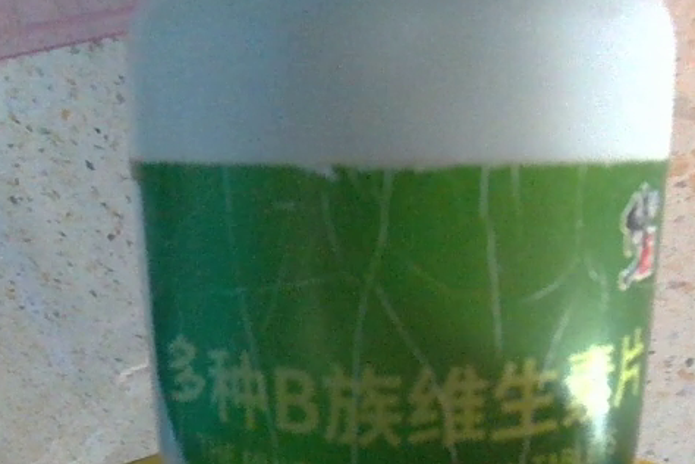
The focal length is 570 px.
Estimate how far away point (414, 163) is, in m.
0.045
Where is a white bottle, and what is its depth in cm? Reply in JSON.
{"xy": [405, 278], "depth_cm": 4.6}
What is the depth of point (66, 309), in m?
0.213
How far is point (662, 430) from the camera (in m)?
0.137
